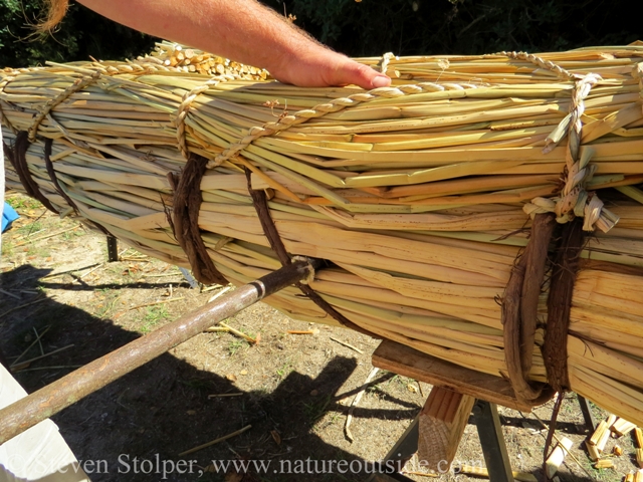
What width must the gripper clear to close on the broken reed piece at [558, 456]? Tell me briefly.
It measures about 0.03 meters.
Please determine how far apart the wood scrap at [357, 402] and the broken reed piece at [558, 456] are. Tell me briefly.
About 0.46 meters.
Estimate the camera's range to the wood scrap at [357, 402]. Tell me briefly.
About 1.72 meters.
